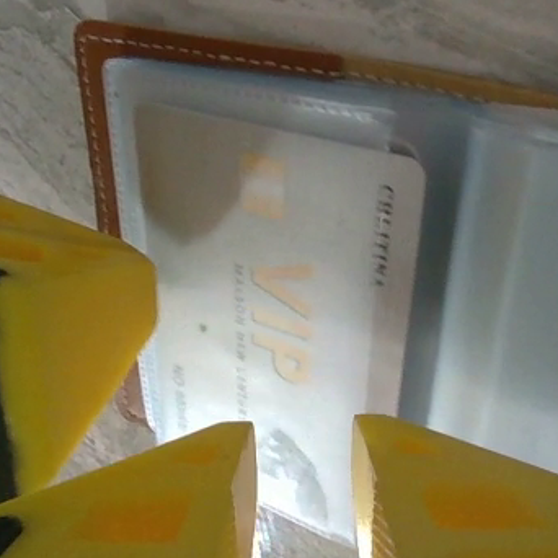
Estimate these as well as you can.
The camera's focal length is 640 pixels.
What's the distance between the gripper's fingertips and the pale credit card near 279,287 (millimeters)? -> 36
